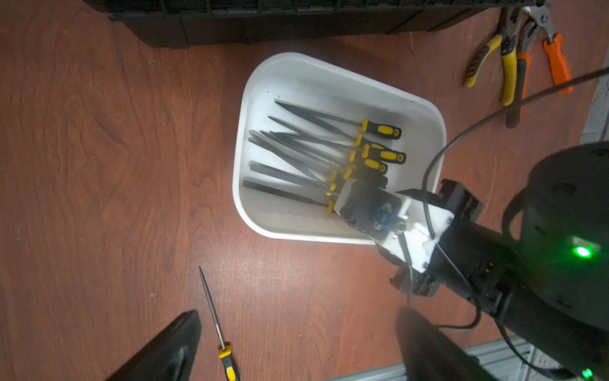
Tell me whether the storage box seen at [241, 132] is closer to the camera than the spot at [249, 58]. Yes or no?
Yes
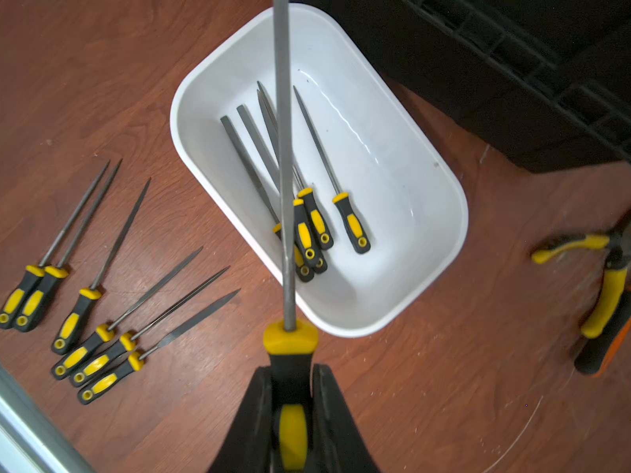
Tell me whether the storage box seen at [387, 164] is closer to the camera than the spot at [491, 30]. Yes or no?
No
